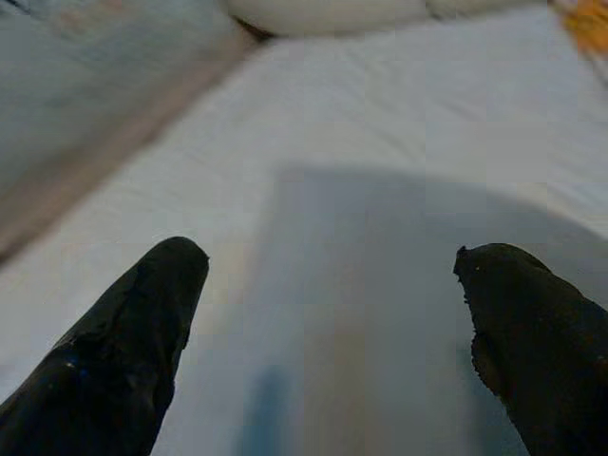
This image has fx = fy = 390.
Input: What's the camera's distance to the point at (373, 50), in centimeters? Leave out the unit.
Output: 85.1
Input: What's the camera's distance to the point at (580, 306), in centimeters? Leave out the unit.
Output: 6.8
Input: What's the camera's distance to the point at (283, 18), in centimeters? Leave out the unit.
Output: 98.5
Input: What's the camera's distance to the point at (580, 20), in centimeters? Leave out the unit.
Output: 74.0
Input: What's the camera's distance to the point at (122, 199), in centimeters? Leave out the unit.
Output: 57.7
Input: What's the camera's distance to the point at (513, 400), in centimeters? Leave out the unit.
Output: 7.7
